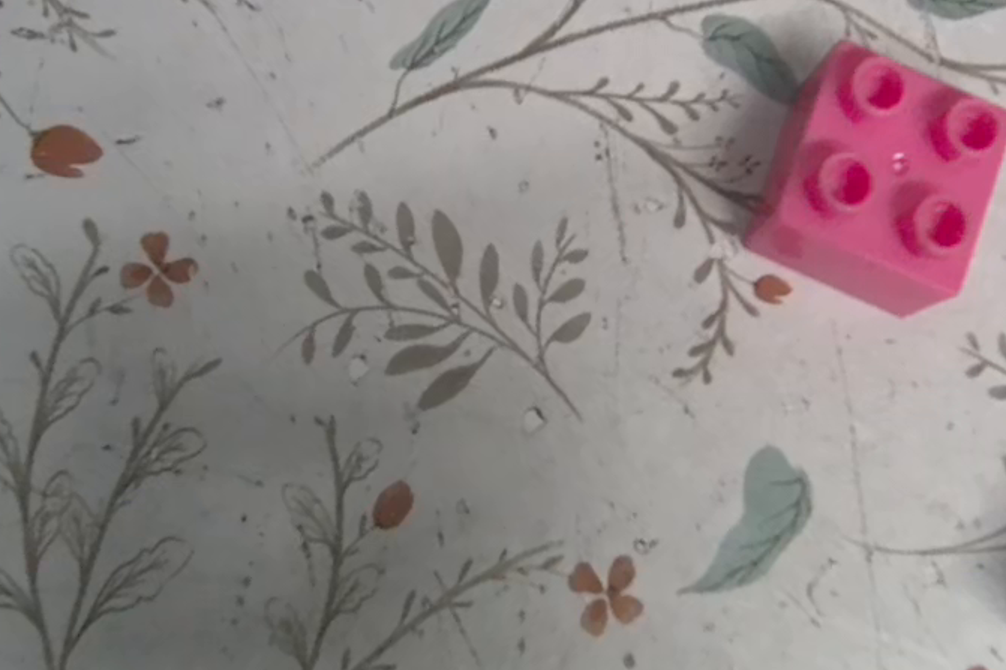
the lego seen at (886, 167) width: 33 millimeters.
